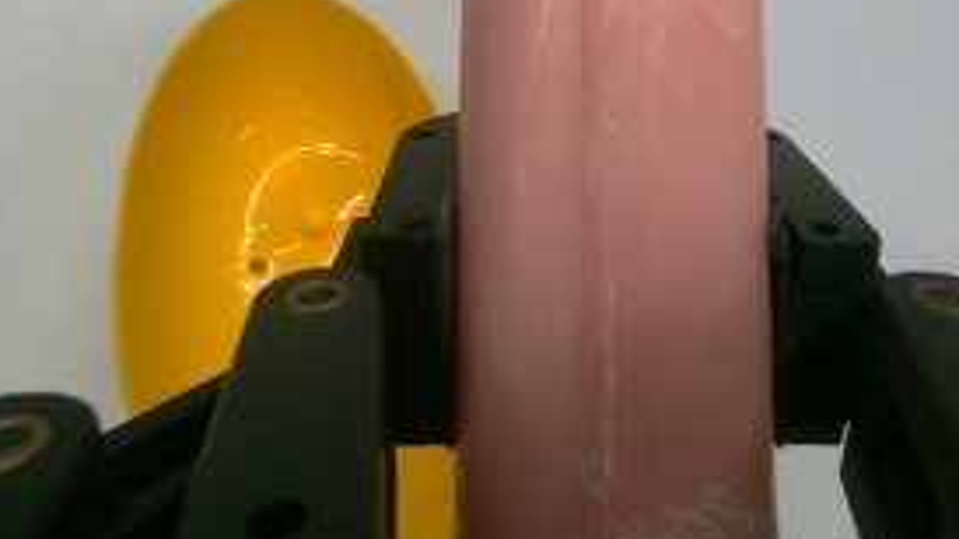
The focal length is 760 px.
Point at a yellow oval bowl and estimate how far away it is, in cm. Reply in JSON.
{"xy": [243, 211], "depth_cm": 18.0}
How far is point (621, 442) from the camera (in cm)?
6.3
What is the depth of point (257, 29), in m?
0.166
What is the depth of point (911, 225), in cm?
22.9
